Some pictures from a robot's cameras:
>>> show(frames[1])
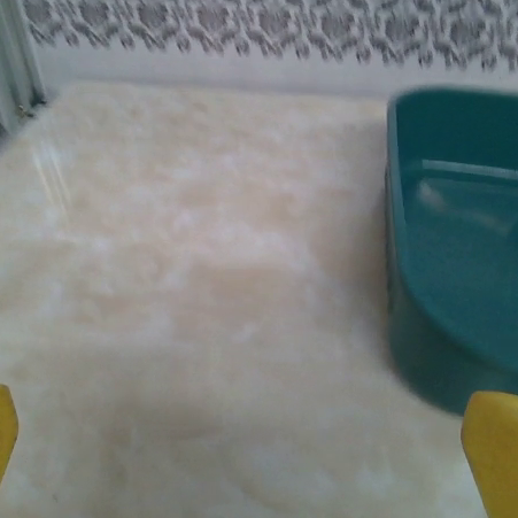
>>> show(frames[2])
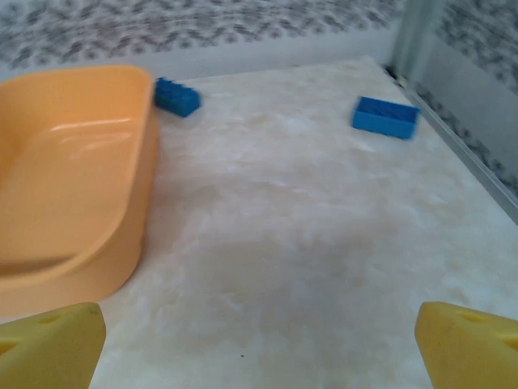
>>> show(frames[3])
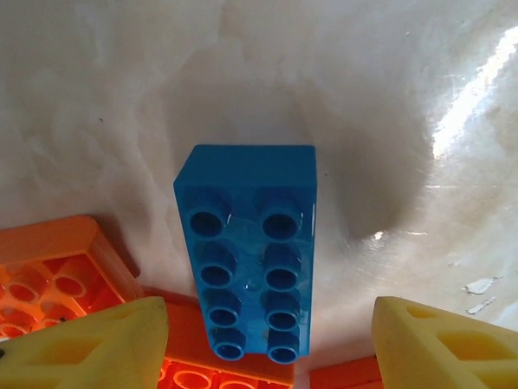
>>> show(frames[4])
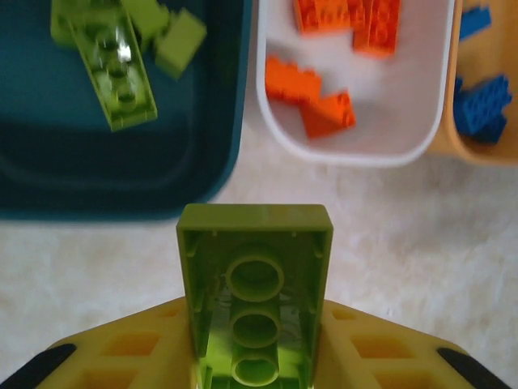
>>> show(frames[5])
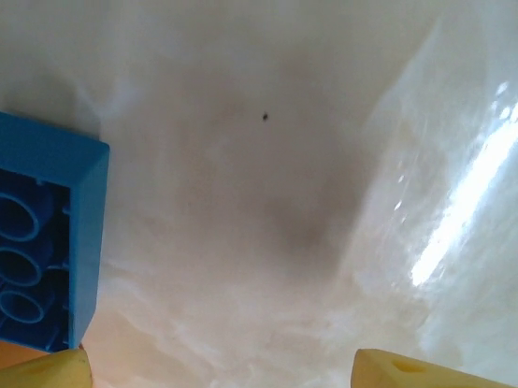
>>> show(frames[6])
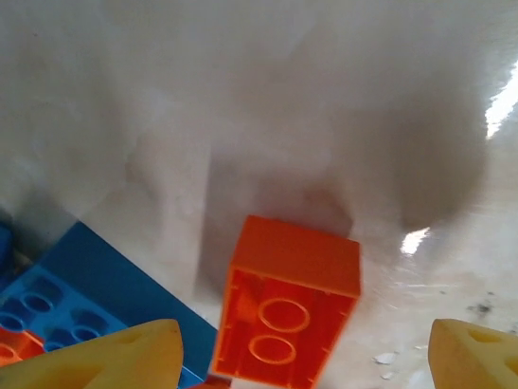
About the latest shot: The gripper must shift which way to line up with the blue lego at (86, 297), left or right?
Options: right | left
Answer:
left
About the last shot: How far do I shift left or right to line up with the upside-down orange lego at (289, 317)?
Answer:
0.4 cm left
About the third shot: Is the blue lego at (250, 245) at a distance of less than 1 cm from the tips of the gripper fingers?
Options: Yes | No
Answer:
No
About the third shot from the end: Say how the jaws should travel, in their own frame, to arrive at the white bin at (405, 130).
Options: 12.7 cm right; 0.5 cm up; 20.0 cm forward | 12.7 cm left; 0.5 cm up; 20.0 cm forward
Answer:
12.7 cm right; 0.5 cm up; 20.0 cm forward
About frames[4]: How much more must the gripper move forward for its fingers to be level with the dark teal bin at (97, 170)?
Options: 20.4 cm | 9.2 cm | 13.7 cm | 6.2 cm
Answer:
13.7 cm
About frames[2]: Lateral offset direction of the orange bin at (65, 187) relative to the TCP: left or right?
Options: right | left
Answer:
left
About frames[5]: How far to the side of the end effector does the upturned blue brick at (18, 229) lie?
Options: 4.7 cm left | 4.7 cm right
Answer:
4.7 cm left
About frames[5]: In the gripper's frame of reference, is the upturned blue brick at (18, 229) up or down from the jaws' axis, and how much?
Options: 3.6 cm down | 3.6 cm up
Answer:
3.6 cm up
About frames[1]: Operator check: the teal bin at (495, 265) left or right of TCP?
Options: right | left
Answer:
right
